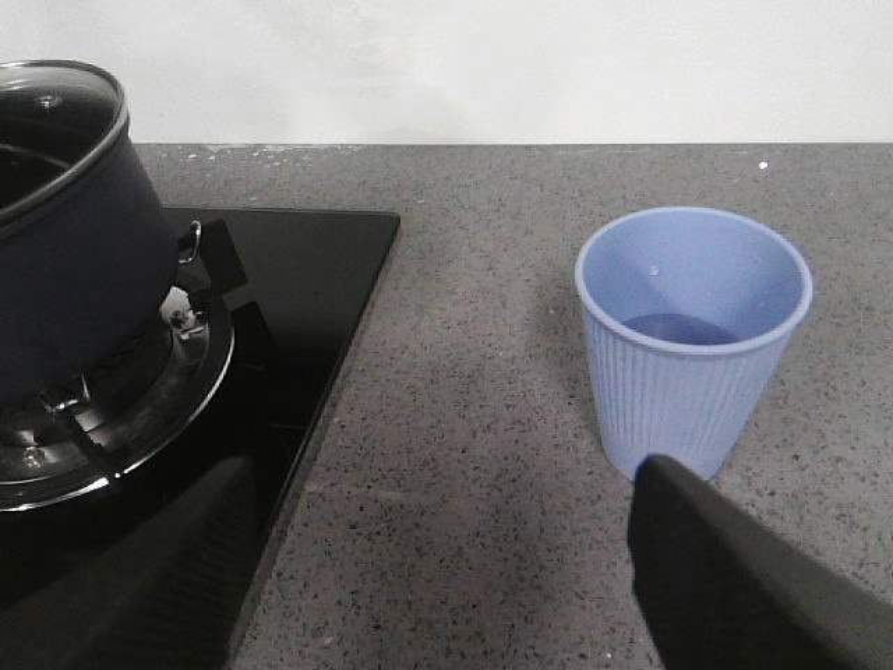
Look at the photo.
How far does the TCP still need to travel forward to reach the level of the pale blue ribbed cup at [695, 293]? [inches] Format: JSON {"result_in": 6.8}
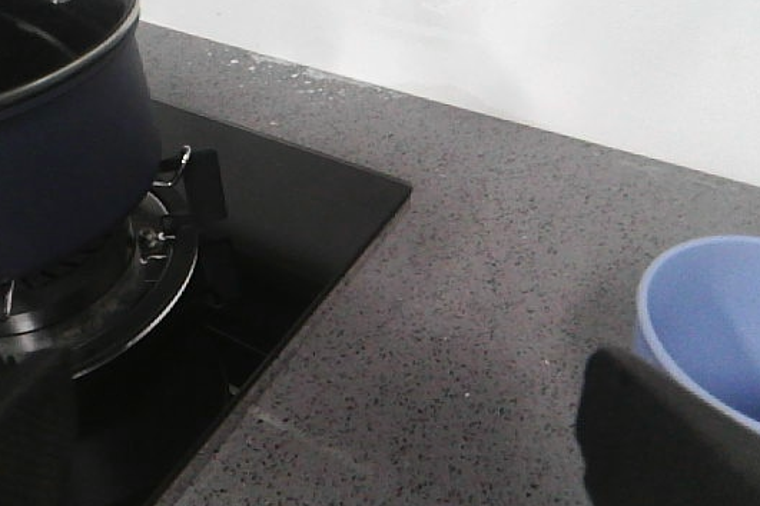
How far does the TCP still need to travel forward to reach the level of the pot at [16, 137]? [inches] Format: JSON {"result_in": 6.1}
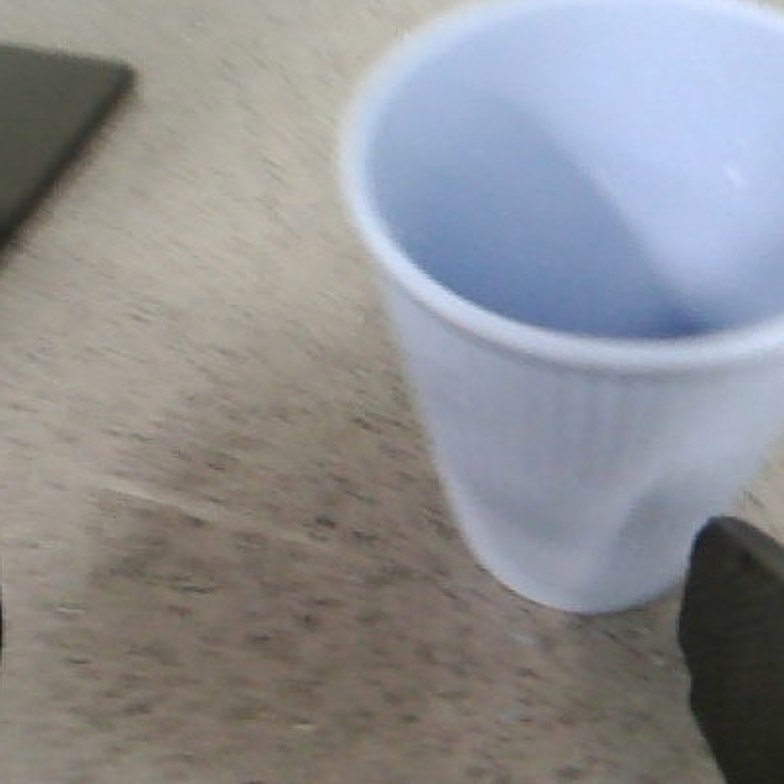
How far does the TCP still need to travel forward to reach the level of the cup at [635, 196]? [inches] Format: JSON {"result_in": 3.5}
